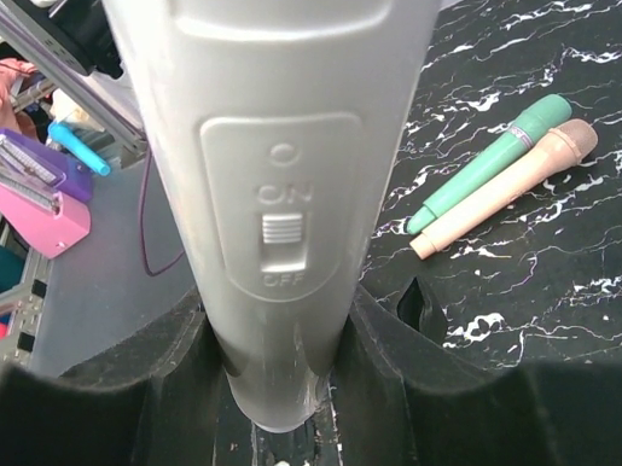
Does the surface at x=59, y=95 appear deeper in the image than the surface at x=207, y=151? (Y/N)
Y.

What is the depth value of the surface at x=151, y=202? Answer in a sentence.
The camera is 34.2 in from the surface at x=151, y=202.

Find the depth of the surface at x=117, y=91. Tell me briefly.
34.6 in from the camera.

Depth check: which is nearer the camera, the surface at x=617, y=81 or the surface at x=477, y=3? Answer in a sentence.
The surface at x=617, y=81 is nearer.

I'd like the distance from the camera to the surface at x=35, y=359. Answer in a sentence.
I'd say 31.2 in.

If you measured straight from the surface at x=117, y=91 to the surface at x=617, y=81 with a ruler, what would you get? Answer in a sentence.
They're about 31.7 in apart.

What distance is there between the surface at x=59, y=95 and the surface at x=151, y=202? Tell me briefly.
16.6 in

